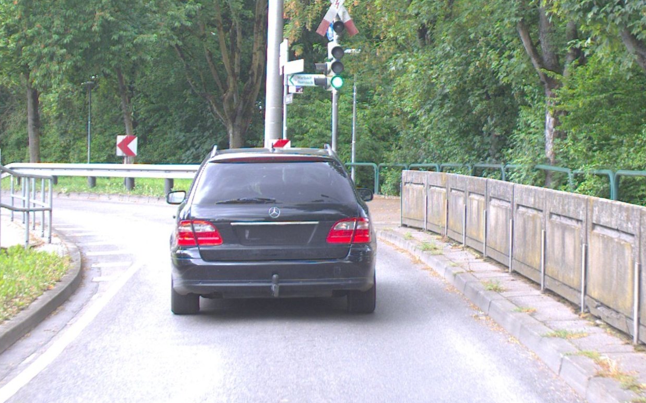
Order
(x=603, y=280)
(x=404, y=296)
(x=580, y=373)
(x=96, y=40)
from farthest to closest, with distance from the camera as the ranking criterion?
1. (x=96, y=40)
2. (x=404, y=296)
3. (x=603, y=280)
4. (x=580, y=373)

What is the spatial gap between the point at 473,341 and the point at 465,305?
9.37 feet

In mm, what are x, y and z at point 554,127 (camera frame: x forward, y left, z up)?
(32124, -4179, 1329)

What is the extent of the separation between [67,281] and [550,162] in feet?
52.7

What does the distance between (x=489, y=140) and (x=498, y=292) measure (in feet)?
75.7

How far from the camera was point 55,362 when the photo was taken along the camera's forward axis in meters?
12.1

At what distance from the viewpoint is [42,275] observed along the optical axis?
688 inches

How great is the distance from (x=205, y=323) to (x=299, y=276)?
1.15 meters

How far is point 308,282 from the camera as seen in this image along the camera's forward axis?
1418cm

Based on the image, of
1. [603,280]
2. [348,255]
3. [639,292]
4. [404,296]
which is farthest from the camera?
[404,296]

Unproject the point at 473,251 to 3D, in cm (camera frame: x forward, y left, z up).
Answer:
(2163, -184, -61)

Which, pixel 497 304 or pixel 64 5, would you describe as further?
pixel 64 5

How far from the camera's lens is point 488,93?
36243mm

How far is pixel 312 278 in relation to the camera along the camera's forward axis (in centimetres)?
1417

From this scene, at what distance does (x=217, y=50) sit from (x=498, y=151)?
2621 cm

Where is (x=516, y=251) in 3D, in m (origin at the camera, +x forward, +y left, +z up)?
(18.61, -2.02, -0.52)

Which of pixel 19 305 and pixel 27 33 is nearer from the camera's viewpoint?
pixel 19 305

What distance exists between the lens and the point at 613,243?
1299 centimetres

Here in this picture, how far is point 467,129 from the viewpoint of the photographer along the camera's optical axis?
40.2m

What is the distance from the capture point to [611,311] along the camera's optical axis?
13.1 meters

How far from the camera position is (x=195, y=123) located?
6456cm

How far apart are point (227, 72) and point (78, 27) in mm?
16133

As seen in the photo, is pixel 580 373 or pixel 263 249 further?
pixel 263 249
